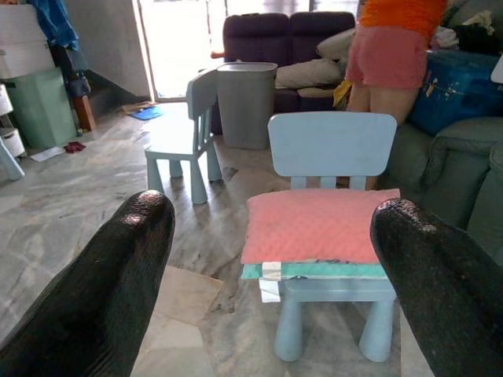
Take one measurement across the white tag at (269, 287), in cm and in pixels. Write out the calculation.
Actual size: about 6.0 cm
Endpoints: (268, 280), (271, 302)
Apparent size = sqrt((271 - 268)^2 + (302 - 280)^2) = 22 px
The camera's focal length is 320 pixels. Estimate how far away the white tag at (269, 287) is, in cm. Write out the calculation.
Distance = focal length * actual size / apparent size = 320 * 6.0 / 22 = 87.3 cm
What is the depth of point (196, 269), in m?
1.286
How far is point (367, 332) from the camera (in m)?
0.922
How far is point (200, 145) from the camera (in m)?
1.640
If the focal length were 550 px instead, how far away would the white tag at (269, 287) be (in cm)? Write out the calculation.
Distance = focal length * actual size / apparent size = 550 * 6.0 / 22 = 150.0 cm
